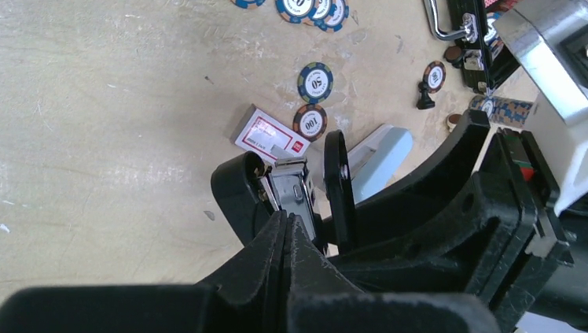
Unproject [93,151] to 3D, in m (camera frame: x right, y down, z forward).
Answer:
(-0.149, -0.011, 0.255)

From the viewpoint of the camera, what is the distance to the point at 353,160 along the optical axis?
1.216 feet

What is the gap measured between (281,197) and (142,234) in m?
0.176

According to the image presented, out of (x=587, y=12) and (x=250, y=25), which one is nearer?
(x=587, y=12)

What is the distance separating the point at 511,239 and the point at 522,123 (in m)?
0.429

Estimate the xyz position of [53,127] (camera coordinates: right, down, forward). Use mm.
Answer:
(-166, -27, 237)

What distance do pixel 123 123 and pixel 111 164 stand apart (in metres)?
0.033

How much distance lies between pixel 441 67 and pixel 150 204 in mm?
363

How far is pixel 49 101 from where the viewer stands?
23.2 cm

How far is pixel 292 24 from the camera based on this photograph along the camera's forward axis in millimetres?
300

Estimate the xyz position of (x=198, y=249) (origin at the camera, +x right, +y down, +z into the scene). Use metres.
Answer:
(-0.092, 0.079, 0.328)

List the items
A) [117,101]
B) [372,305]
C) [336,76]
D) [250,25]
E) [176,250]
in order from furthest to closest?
[336,76] → [176,250] → [250,25] → [117,101] → [372,305]

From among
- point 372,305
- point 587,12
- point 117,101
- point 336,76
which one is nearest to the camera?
point 372,305

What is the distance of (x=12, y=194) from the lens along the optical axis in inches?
9.39

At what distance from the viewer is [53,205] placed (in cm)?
25.4

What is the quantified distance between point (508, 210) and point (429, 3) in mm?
329

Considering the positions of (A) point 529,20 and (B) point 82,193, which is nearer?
(A) point 529,20

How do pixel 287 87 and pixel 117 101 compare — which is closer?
pixel 117 101

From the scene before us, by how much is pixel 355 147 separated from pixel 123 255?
250mm

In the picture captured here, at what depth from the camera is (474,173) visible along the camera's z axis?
4.88 inches

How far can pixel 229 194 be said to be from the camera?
176 millimetres

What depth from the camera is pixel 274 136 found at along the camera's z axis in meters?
0.308

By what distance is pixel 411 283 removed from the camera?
0.151 m
